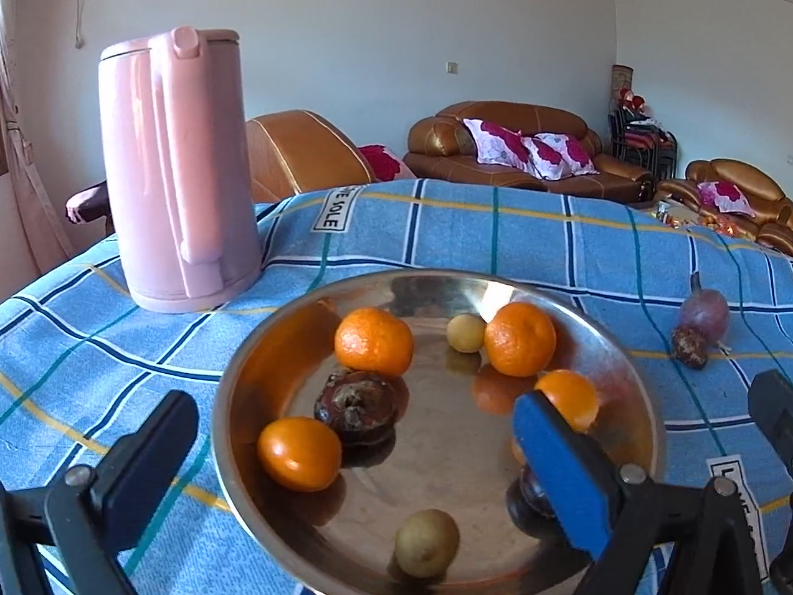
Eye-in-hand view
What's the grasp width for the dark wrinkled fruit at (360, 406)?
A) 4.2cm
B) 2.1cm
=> A) 4.2cm
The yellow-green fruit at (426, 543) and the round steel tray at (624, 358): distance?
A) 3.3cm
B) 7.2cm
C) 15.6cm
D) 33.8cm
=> C) 15.6cm
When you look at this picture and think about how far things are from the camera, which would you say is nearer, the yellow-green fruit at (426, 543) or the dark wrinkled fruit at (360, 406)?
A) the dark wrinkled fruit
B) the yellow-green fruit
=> B) the yellow-green fruit
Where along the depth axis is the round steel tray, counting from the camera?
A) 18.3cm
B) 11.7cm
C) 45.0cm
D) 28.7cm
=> A) 18.3cm
